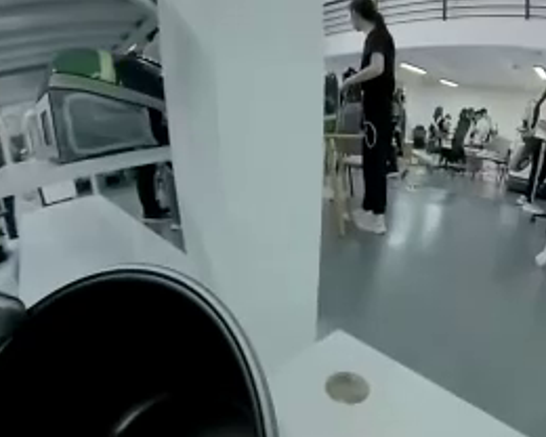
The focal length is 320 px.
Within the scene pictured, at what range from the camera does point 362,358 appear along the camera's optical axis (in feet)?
1.351

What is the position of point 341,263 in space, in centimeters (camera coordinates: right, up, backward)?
(44.3, -28.2, -201.1)

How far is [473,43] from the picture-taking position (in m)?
4.629

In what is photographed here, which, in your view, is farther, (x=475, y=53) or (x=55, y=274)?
(x=475, y=53)

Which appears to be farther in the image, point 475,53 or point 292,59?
point 475,53

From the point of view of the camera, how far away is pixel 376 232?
7.957 ft

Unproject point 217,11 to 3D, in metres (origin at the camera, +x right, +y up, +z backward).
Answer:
(-0.086, 0.334, -0.485)

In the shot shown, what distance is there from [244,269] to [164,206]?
2.524 metres

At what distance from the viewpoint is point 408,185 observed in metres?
3.920

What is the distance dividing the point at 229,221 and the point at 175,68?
317mm

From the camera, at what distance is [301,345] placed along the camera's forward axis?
0.807 metres

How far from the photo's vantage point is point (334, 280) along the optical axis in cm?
182.7

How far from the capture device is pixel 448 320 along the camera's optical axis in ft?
4.590

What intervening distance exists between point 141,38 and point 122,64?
21.74 inches

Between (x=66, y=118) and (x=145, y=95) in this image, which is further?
(x=145, y=95)

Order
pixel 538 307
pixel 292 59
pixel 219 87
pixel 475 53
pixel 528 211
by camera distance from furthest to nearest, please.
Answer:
pixel 475 53 → pixel 528 211 → pixel 538 307 → pixel 292 59 → pixel 219 87

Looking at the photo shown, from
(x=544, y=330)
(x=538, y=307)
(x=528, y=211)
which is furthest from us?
(x=528, y=211)

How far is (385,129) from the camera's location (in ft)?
7.069

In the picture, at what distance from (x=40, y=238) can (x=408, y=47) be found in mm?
6337

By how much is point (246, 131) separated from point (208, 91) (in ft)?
0.303

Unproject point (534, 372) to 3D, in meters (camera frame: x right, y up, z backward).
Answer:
(1.135, -0.591, -1.013)

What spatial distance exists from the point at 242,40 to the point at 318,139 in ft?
0.814

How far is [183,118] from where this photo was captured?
24.12 inches
